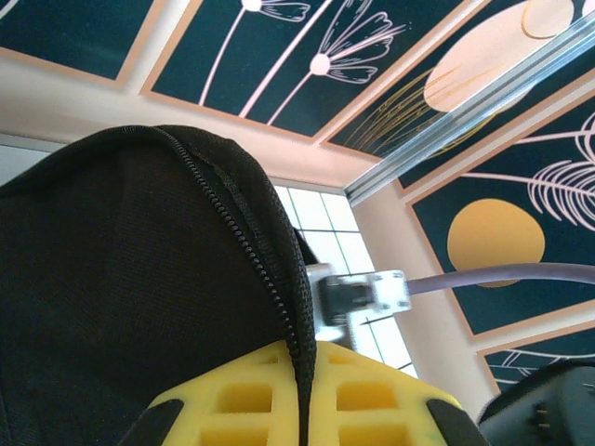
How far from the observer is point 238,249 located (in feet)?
0.33

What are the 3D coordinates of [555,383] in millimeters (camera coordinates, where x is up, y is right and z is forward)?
(-57, 93, 130)

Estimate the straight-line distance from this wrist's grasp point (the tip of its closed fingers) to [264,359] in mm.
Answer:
18

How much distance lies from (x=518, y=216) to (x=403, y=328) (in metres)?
0.33

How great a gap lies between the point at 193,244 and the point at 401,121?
69.9 centimetres

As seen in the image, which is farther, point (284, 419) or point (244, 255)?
point (244, 255)

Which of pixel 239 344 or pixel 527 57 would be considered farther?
pixel 527 57

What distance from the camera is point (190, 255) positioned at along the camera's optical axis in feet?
0.38

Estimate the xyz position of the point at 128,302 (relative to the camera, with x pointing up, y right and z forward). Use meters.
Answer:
(-0.026, -0.055, 0.121)

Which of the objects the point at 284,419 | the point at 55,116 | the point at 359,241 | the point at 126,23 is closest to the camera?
the point at 284,419

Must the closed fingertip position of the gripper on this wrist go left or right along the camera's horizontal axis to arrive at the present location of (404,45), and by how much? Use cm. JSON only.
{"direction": "right", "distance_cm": 16.0}

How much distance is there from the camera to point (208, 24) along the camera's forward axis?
411 mm

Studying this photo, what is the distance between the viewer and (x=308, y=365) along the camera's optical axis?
0.240 feet

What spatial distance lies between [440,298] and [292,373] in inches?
31.56

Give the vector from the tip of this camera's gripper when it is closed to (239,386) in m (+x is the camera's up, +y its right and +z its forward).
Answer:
(0.003, -0.012, -0.023)

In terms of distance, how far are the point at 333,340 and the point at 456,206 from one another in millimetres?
701

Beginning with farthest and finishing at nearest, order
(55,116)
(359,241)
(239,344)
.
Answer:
1. (359,241)
2. (55,116)
3. (239,344)

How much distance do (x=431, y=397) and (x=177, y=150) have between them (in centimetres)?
9.7

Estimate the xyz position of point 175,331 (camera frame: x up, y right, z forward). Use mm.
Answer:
(-34, -38, 116)

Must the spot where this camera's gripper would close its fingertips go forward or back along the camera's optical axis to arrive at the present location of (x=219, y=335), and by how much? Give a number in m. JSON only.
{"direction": "forward", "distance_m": 0.018}

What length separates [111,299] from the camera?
124 millimetres

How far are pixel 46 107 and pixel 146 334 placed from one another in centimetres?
44.3

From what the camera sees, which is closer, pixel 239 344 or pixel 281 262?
pixel 281 262

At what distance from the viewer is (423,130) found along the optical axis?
798 millimetres

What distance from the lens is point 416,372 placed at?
769 mm

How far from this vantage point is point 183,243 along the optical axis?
0.12 metres

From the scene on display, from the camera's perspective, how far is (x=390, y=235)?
88.7 centimetres
